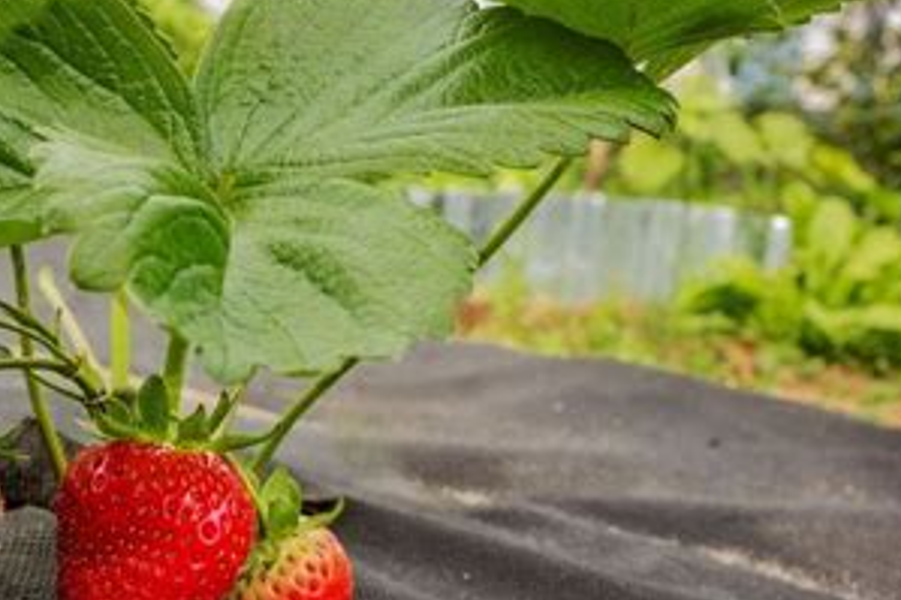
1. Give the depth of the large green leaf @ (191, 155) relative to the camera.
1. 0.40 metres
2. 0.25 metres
1.
